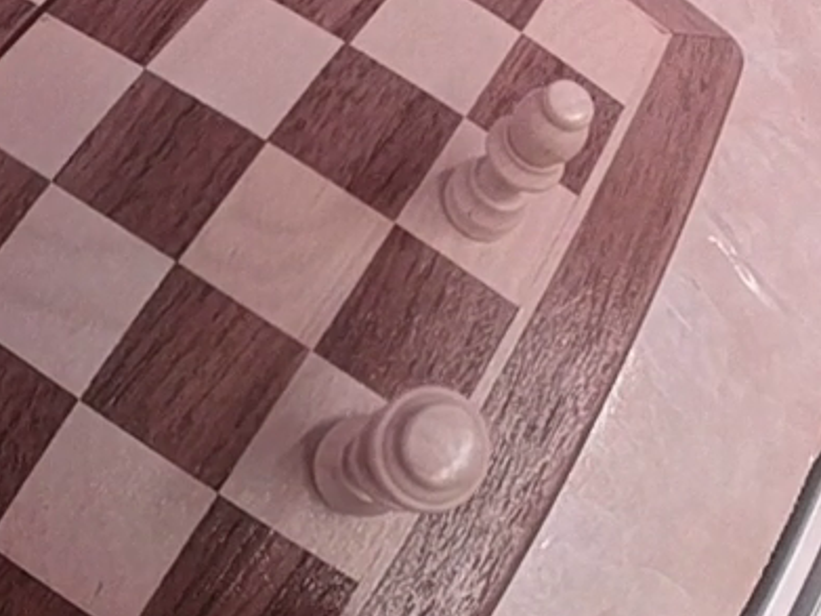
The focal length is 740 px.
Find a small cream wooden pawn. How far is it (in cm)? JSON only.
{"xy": [488, 194], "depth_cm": 13.3}
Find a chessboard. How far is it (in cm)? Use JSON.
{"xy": [40, 226], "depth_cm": 13.1}
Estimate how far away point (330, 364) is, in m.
0.135
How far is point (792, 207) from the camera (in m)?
0.190
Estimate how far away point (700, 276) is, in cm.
17.8
